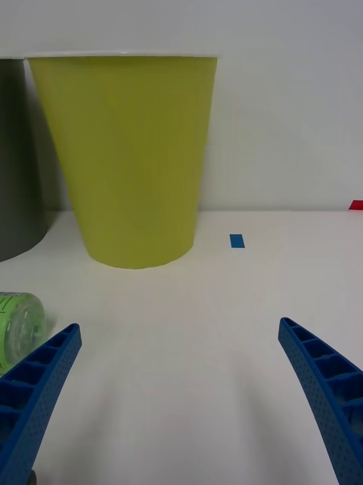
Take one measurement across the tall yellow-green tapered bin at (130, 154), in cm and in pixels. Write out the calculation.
True size ~ 22.3 cm
Edges: (122, 57), (122, 267)
Size in the image = 267 - 57 = 210 px
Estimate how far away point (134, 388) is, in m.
0.23
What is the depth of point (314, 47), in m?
0.39
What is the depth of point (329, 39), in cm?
38.7
